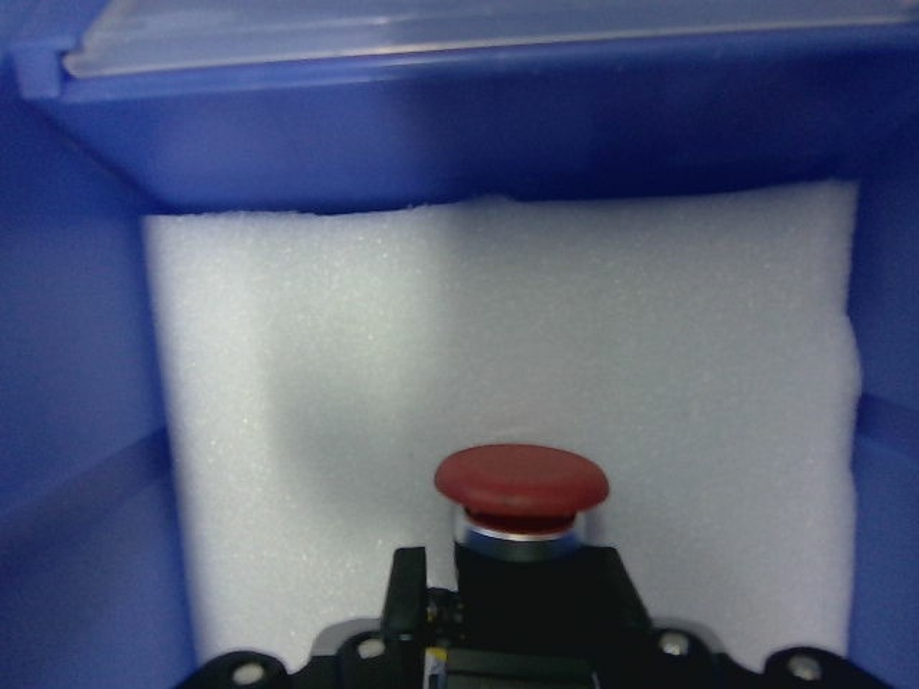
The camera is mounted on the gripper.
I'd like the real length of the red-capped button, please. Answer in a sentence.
Lengthwise, the red-capped button comes in at around 3.9 cm.
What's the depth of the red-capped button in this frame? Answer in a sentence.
Measured from the camera, the red-capped button is 15.0 cm away.
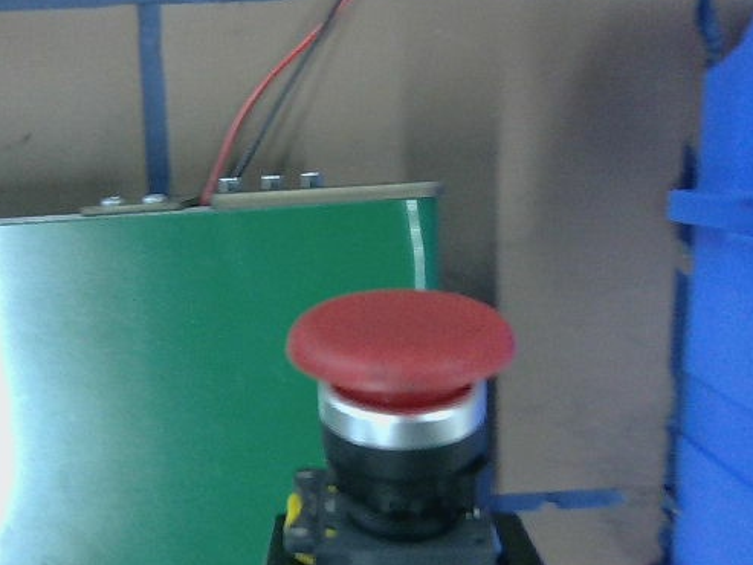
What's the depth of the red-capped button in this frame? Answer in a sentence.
Measured from the camera, the red-capped button is 12.8 cm away.
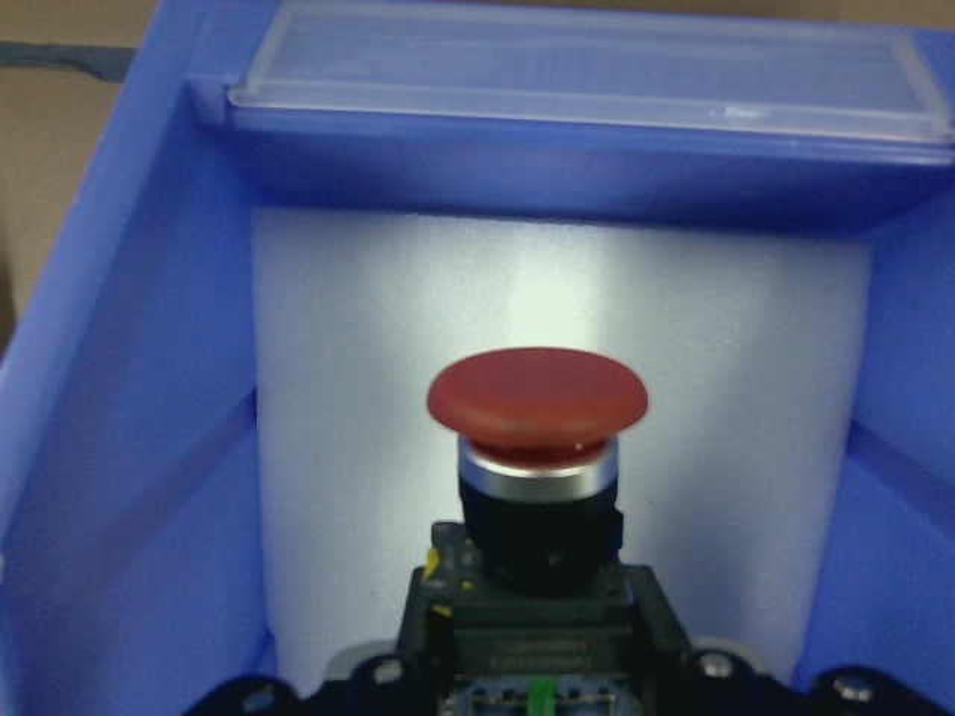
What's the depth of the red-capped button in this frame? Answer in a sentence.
Measured from the camera, the red-capped button is 12.9 cm away.
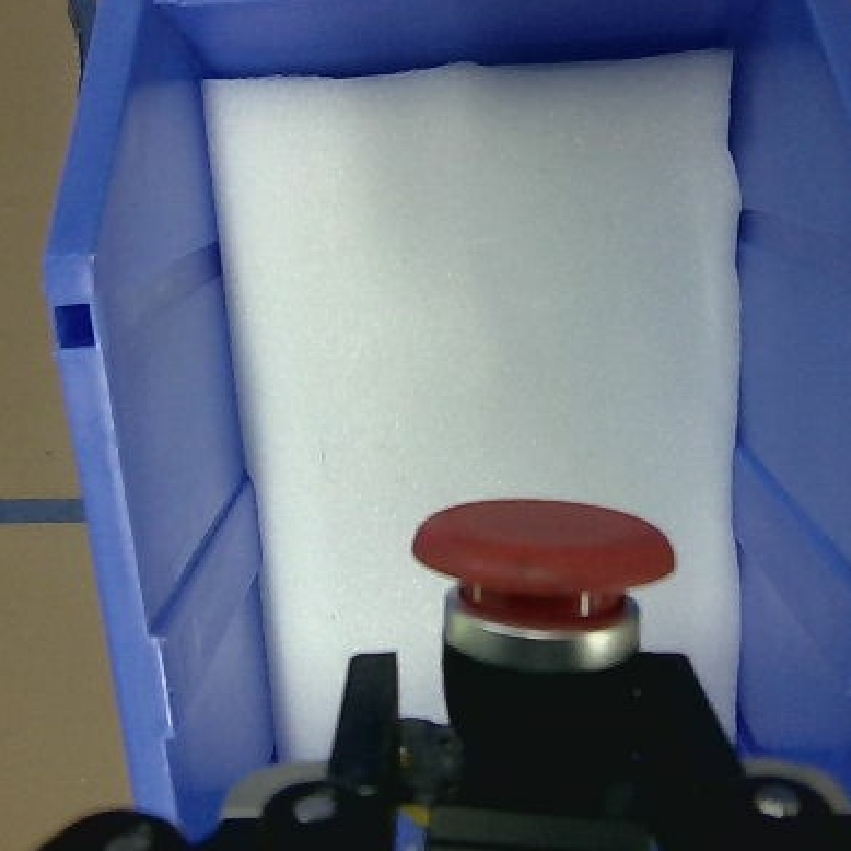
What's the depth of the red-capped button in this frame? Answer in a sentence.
Measured from the camera, the red-capped button is 14.9 cm away.
